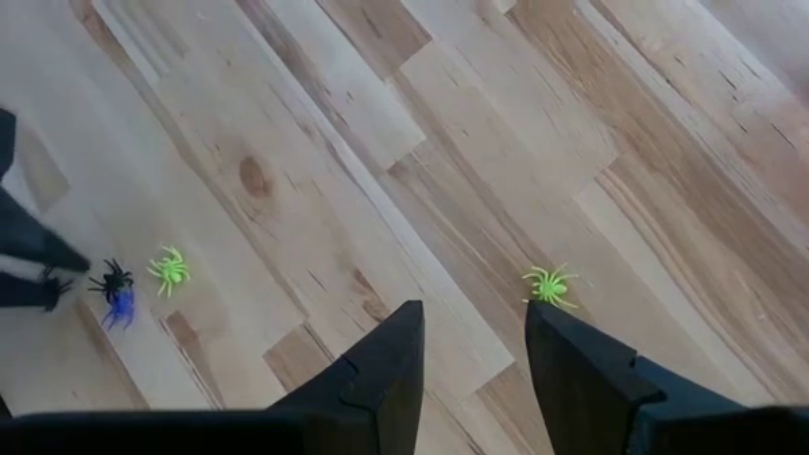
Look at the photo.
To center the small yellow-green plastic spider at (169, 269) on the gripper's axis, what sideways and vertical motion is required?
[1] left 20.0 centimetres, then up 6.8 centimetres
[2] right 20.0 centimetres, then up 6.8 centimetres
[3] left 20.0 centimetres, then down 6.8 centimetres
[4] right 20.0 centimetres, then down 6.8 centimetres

[3]

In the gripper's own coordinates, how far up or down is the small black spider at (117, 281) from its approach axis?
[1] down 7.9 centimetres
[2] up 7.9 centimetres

[1]

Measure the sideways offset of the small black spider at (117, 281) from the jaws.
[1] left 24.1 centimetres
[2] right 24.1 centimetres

[1]

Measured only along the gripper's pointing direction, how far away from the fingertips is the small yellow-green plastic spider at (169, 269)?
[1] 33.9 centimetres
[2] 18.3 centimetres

[2]

